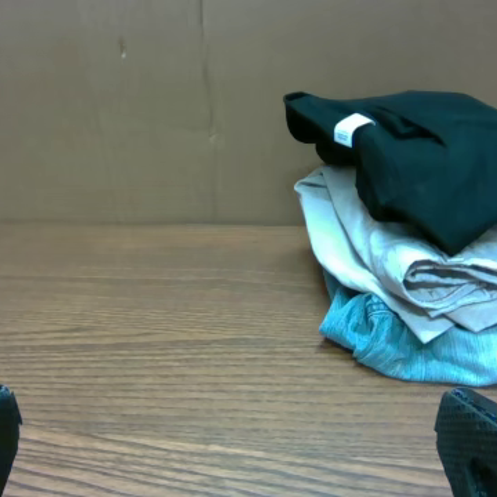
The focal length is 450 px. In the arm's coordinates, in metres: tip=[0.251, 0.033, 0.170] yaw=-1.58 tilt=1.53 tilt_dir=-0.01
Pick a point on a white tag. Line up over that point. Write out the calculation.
White tag: at (345, 126)
Where the gripper would land: below the image
Error right in the image: about 0.100 m
Error up in the image: about 0.317 m
Image right, in the arm's axes = (cos(yaw), sin(yaw)) = (cos(-1.58), sin(-1.58)) = (-0.009, -1.000)
Image up, in the arm's axes = (-sin(yaw), cos(yaw)) = (1.000, -0.009)
Move = error right * image right + error up * image up = 0.100 * (-0.009, -1.000) + 0.317 * (1.000, -0.009) = (0.316, -0.103) m
New position = tip + move = (0.251, 0.033) + (0.316, -0.103) = (0.567, -0.070) m
Length of the move = sqrt(0.316^2 + (-0.103)^2) = 0.332 m
Lined up before moving (within 0.02 m)? 0.332 >= 0.02, so no
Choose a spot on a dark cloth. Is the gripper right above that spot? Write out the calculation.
Dark cloth: at (461, 167)
Where the gripper would land: below the image
Error right in the image: about 0.178 m
Error up in the image: about 0.264 m
Image right, in the arm's axes = (cos(yaw), sin(yaw)) = (cos(-1.58), sin(-1.58)) = (-0.009, -1.000)
Image up, in the arm's axes = (-sin(yaw), cos(yaw)) = (1.000, -0.009)
Move = error right * image right + error up * image up = 0.178 * (-0.009, -1.000) + 0.264 * (1.000, -0.009) = (0.262, -0.180) m
New position = tip + move = (0.251, 0.033) + (0.262, -0.180) = (0.513, -0.147) m
Length of the move = sqrt(0.262^2 + (-0.180)^2) = 0.318 m
Lined up (within 0.02 m)? 0.318 >= 0.02, so no
